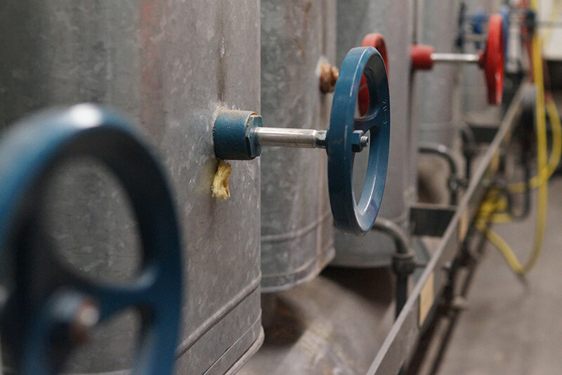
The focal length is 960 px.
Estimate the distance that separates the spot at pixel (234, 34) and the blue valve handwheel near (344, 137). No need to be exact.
~22 cm

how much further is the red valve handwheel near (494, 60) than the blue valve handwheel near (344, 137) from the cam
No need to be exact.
~84 cm

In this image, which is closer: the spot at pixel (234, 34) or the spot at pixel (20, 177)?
The spot at pixel (20, 177)

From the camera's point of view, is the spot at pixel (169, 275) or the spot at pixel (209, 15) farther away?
The spot at pixel (209, 15)

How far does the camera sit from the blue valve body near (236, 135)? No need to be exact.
~108 cm

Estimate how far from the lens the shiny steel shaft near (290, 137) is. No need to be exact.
~109 cm

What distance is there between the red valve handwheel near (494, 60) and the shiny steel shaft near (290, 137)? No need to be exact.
~85 cm

